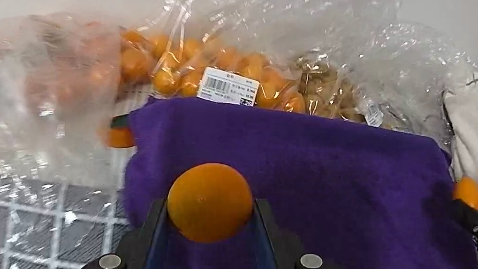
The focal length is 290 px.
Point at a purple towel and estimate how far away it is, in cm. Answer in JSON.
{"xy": [363, 196], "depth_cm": 25.6}
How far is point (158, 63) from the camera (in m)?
0.292
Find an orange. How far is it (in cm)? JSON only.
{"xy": [209, 200], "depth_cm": 10.0}
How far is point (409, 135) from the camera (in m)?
0.281
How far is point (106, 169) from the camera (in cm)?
23.2
